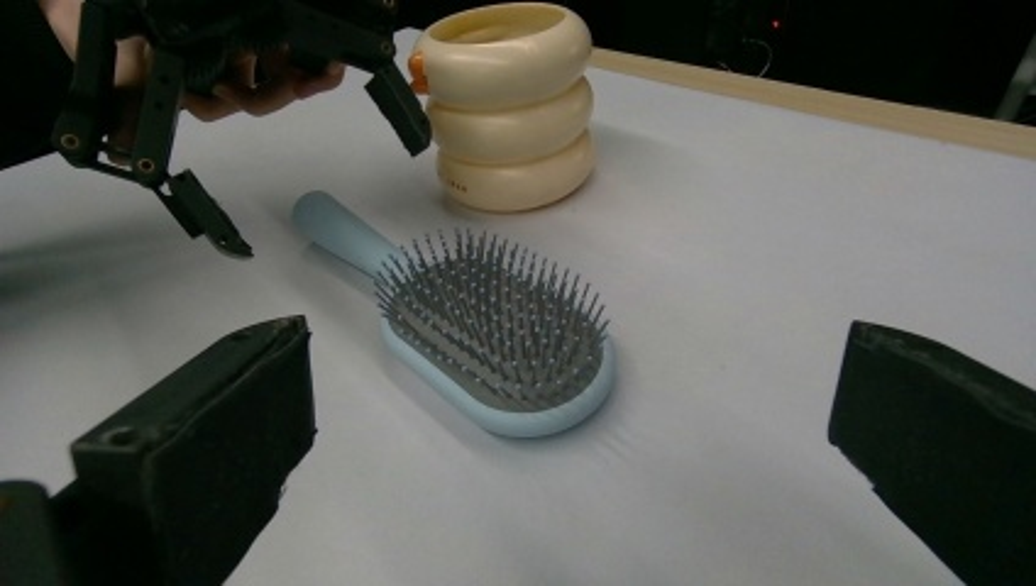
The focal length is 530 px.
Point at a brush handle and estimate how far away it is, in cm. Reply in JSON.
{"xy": [333, 225], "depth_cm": 29.7}
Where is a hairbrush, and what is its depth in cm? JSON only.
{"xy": [494, 325], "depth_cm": 21.3}
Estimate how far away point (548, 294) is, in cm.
22.5
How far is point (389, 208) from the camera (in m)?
0.351
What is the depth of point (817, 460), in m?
0.185
